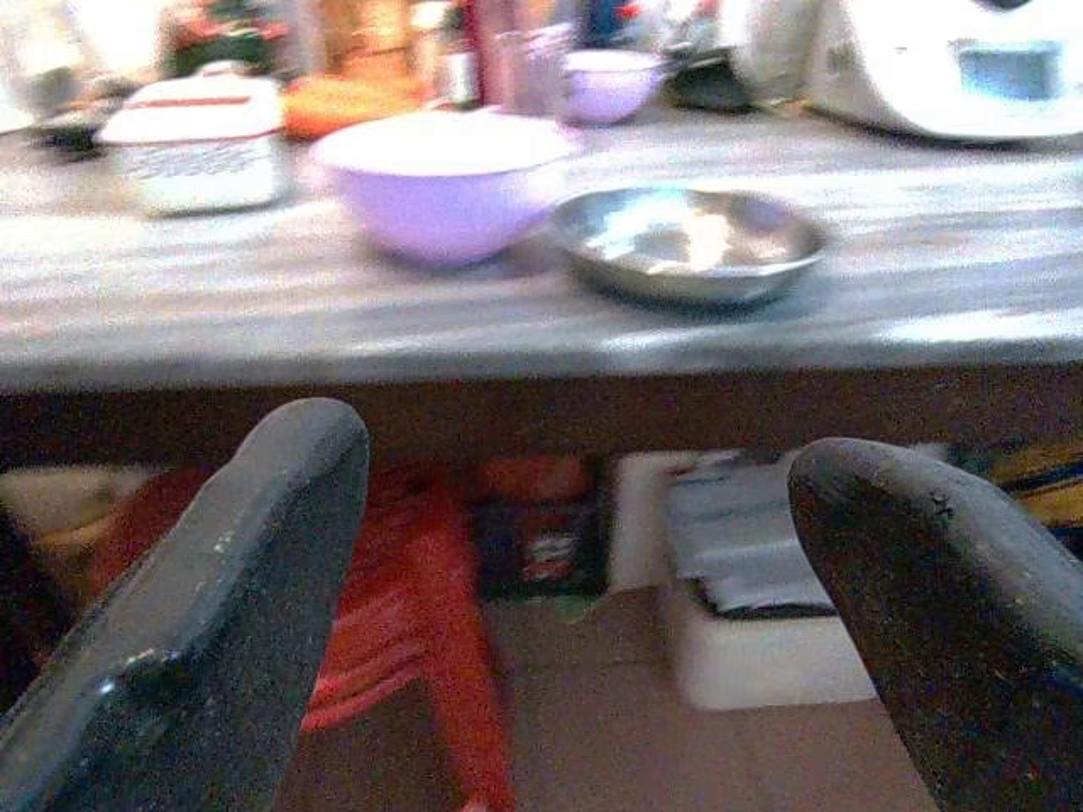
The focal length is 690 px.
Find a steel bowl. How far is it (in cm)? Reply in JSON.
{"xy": [674, 244], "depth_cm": 43.0}
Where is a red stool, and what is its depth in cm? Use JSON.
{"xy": [408, 625], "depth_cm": 57.1}
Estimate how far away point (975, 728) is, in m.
0.068
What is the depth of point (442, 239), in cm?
38.3
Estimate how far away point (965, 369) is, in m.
0.352
